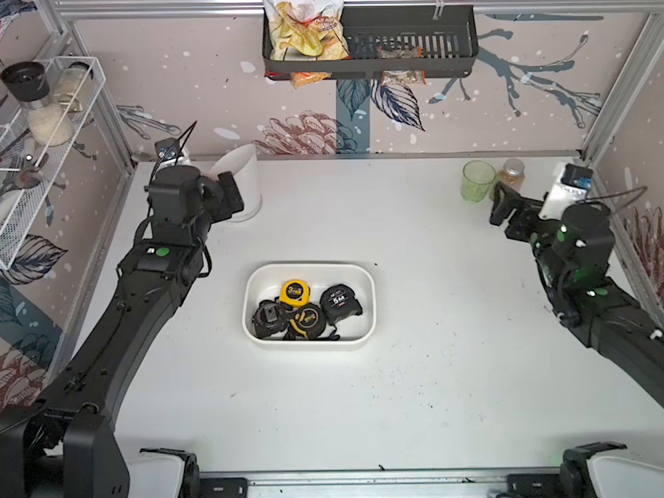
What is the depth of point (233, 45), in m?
1.032
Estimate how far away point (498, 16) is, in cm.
102.9
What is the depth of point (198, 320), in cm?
94.2
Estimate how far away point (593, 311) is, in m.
0.595
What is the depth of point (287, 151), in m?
1.268
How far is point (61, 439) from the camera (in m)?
0.444
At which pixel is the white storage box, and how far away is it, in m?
(263, 282), 0.955 m
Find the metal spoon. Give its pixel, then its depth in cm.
(29, 177), 72.1 cm
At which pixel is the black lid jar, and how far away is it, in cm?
(49, 123), 79.3 cm
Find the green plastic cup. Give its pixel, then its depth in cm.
(478, 176), 114.0 cm
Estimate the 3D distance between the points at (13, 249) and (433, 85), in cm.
90.3
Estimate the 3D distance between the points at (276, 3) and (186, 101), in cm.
40.4
